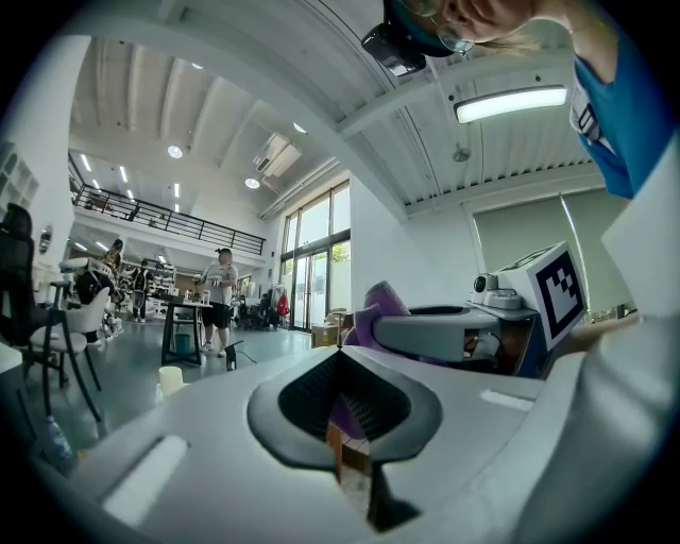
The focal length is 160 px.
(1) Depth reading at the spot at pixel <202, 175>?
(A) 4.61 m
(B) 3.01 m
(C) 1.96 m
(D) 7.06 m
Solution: A
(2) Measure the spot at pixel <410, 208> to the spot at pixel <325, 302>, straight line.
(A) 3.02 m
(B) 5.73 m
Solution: A
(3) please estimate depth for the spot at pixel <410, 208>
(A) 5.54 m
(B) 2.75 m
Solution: B
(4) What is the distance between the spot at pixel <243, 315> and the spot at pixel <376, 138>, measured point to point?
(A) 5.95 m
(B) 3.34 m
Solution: A
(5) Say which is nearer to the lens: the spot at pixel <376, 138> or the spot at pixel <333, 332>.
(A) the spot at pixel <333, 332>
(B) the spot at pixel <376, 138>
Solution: B
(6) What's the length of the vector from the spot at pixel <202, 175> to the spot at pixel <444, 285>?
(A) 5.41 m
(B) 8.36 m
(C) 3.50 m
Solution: B
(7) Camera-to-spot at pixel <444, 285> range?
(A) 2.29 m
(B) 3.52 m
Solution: A
